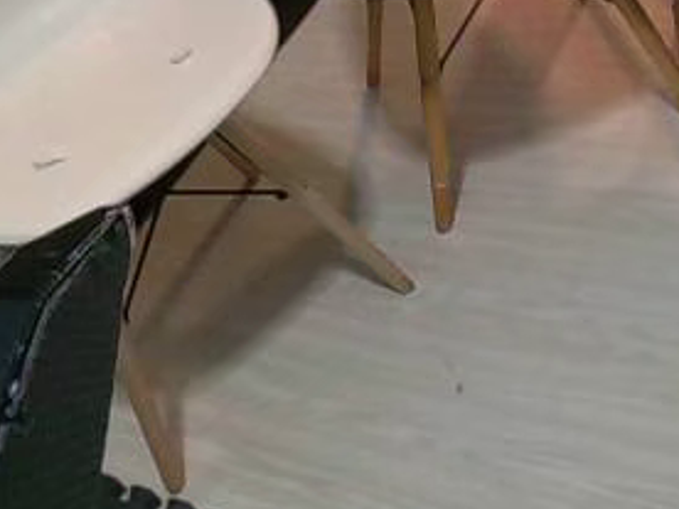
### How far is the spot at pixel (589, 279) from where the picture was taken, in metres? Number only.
1.095

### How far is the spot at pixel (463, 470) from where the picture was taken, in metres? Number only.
1.009

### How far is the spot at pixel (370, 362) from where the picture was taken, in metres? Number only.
1.125

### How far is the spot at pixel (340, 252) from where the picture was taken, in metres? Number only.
1.241

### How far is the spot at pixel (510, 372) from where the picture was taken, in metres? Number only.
1.057

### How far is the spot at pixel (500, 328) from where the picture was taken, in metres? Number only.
1.094

